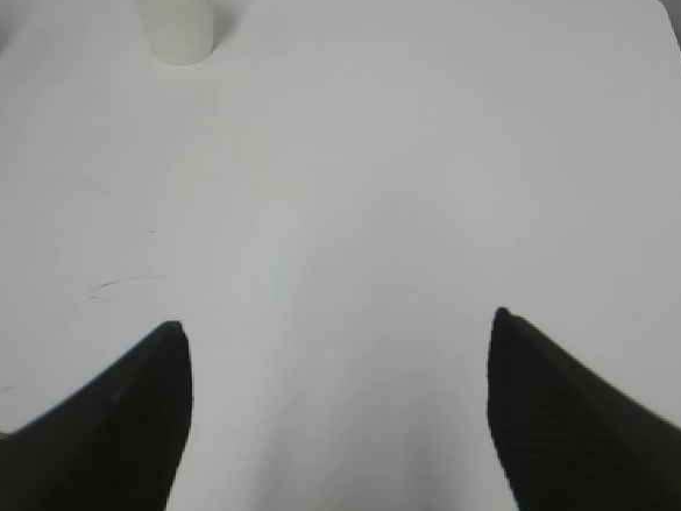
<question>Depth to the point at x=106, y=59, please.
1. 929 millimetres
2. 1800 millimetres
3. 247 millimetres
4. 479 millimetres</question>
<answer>4.</answer>
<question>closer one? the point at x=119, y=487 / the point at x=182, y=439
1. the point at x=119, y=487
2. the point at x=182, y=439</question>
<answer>1.</answer>
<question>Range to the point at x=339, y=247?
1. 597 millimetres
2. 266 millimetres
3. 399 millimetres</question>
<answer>3.</answer>
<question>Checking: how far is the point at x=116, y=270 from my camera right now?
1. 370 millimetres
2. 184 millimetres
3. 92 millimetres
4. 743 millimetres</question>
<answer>1.</answer>
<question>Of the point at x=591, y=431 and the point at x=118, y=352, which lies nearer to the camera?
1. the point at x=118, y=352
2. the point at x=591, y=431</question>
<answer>2.</answer>
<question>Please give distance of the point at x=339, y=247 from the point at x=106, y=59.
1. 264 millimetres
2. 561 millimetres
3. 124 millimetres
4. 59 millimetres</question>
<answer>1.</answer>
